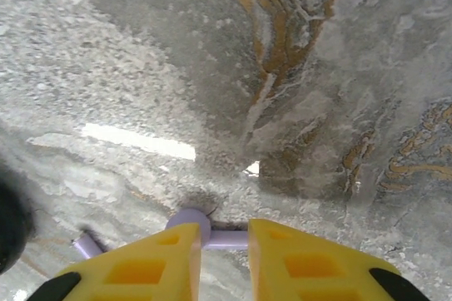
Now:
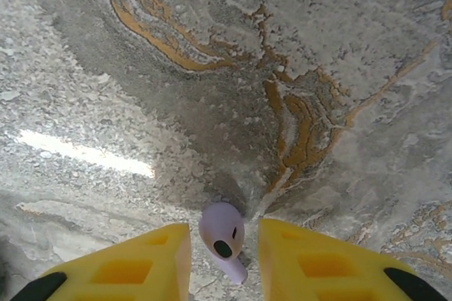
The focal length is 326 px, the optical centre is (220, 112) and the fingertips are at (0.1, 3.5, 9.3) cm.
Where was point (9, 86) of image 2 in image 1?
out of view
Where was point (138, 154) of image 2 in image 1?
[121, 75]
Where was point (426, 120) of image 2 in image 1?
out of view
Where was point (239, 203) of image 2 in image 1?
[226, 120]
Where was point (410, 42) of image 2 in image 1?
out of view
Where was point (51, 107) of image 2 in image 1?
[37, 37]
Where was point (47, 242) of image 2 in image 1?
[58, 176]
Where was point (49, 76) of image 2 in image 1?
[30, 5]
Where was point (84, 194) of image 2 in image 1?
[81, 124]
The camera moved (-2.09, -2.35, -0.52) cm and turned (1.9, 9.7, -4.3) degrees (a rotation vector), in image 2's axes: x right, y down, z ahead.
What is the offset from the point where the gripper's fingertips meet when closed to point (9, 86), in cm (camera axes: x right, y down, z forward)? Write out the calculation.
In image 1: out of view, so can't triangulate
Depth by eye ≈ 9.3 cm
Right of the camera = (x − centre x) × depth ÷ focal length = (9 − 220) × 9.3 ÷ 326 = -6.0 cm
Down from the camera = (y − centre y) × depth ÷ focal length = (86 − 112) × 9.3 ÷ 326 = -0.7 cm
Offset = (right, down, depth) − fingertips = (-6.0, -0.7, 9.3) − (0.1, 3.5, 9.3) = (-6.1, -4.2, 0.0) cm
Would the fingertips close on that exact spot? no
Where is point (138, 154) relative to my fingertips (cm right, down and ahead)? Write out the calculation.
In image 1: (121, 75)
Lens distortion: small
Corrected for the turn = (121, 75) rotated by (-1.9, -9.7, 4.3) degrees = (60, 74)
Parallax in y = 74 − 154 = -80 px
Pixels from centre = 74 − 112 = -38 px
Depth = (focal length × move down − pixels from centre × move ahead) ÷ parallax = (326 × (-2.35) − (-38) × (-0.52)) ÷ (-80) = (-766.1 − 19.76) ÷ (-80) = -785.86 ÷ (-80) = 9.8 cm
Right of the camera = (x − centre x) × depth ÷ focal length = (138 − 220) × 9.8 ÷ 326 = -2.5 cm
Down from the camera = (y − centre y) × depth ÷ focal length = (154 − 112) × 9.8 ÷ 326 = 1.3 cm
Offset = (right, down, depth) − fingertips = (-2.5, 1.3, 9.8) − (0.1, 3.5, 9.3) = (-2.6, -2.2, 0.5) cm
Would the fingertips close on that exact spot? no
